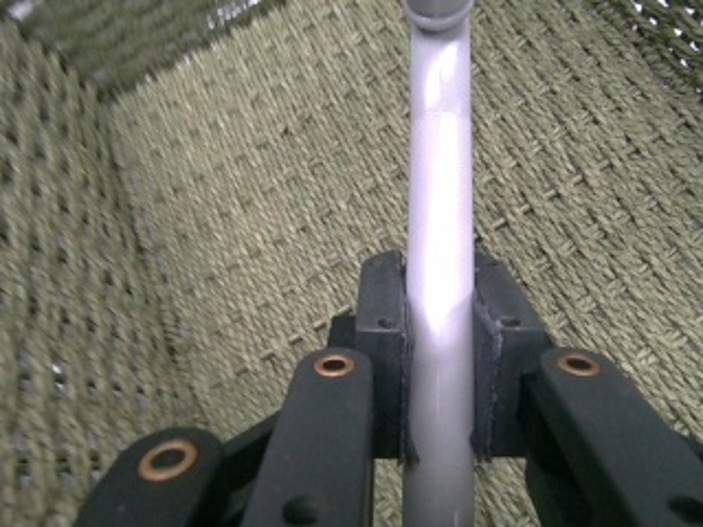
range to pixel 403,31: 24 cm
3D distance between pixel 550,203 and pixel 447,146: 12 cm
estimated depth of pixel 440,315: 9 cm
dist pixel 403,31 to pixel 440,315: 20 cm
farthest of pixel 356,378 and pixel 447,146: pixel 447,146
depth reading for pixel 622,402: 6 cm
